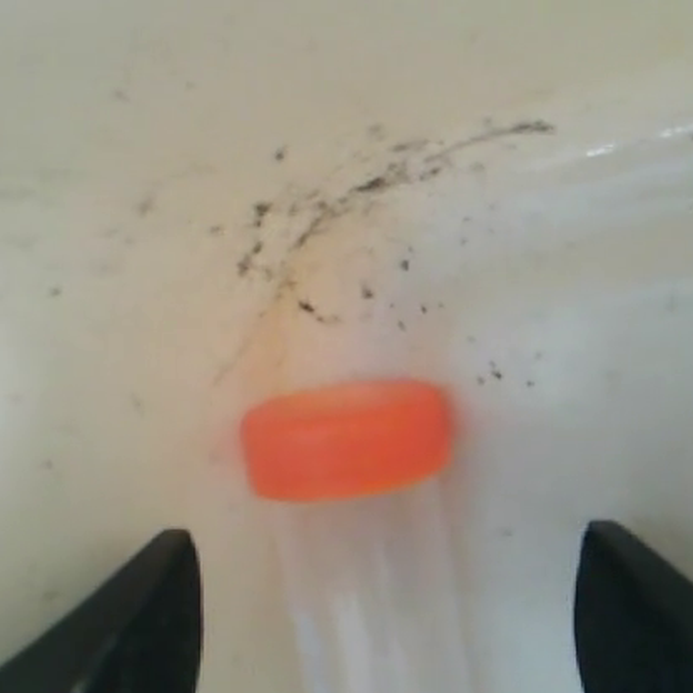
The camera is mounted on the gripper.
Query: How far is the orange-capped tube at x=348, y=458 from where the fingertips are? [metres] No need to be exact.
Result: About 0.02 meters
